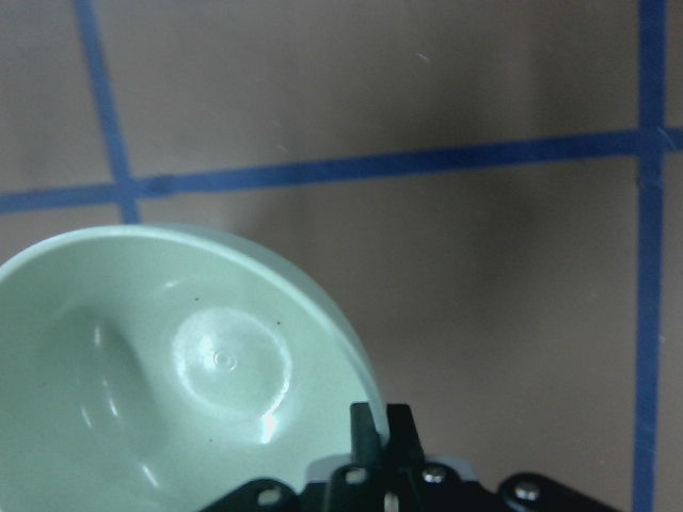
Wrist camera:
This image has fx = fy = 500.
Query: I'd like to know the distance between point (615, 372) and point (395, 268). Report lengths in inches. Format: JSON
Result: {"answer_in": 4.4}
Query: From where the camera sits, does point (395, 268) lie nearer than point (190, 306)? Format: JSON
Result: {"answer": false}
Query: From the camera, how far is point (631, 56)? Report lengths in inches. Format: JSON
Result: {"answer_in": 7.7}
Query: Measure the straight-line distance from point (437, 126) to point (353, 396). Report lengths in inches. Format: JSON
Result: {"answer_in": 4.7}
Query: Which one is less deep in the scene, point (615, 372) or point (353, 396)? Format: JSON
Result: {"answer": "point (353, 396)"}
